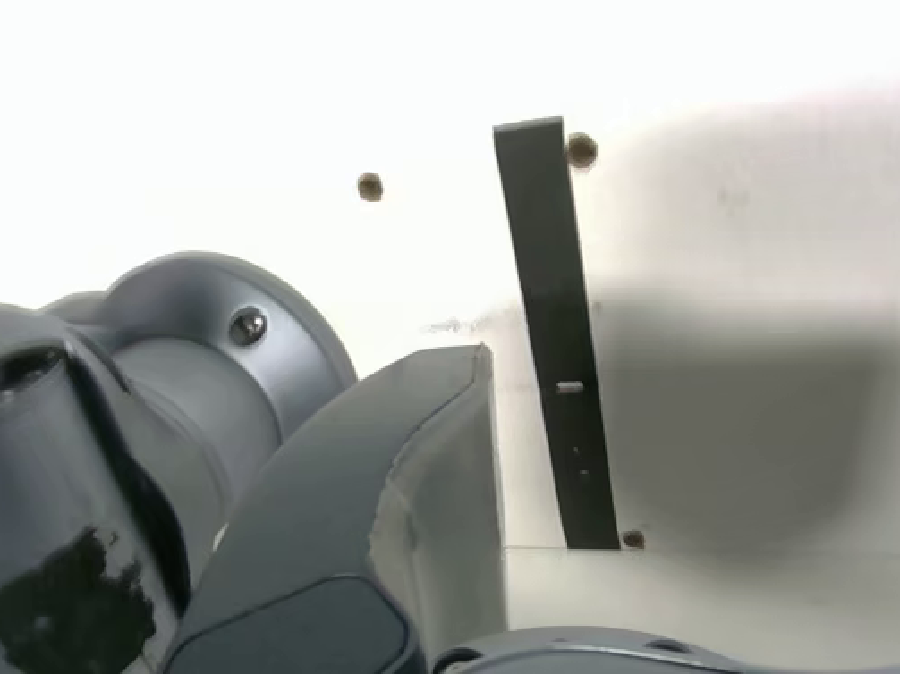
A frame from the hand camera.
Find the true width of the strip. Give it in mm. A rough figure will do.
~19 mm
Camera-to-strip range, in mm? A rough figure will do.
~220 mm
